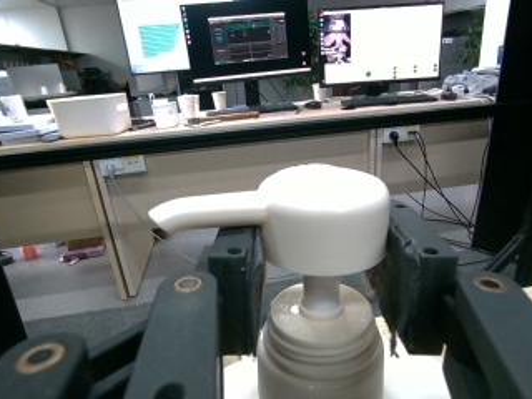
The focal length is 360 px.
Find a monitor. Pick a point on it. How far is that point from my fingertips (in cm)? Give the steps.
Where the fingertips would meet: pixel (317, 223), depth ≈ 11.4 cm
Monitor: pixel (379, 39), depth ≈ 174.5 cm
Ahead = object depth - fingertip depth = 174.5 - 11.4 = 163.1 cm
Right of the fingertips ≈ 44.0 cm
Down from the fingertips ≈ -79.0 cm
Straight-line distance = √(ahead² + right² + down²) = √(163.1² + 44.0² + (-79.0)²) = 186.5 cm
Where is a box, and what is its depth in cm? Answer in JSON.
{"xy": [90, 115], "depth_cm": 135.9}
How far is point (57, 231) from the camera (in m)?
1.454
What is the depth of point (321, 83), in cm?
181.1
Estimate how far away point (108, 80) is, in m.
4.979
